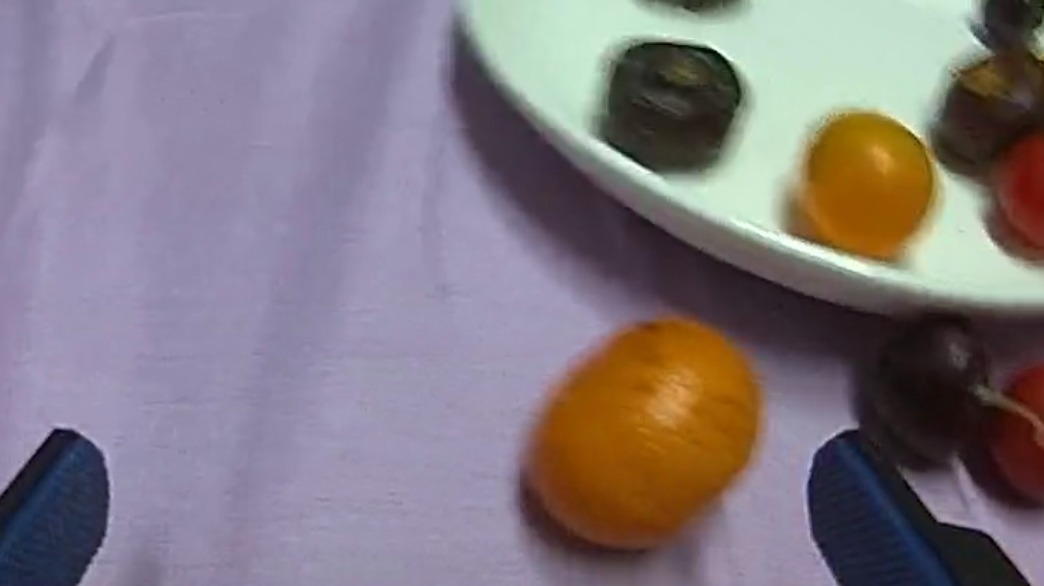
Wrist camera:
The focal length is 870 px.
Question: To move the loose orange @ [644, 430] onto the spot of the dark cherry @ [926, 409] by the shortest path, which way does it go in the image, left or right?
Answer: right

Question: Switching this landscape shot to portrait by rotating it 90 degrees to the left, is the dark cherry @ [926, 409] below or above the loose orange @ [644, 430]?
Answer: above

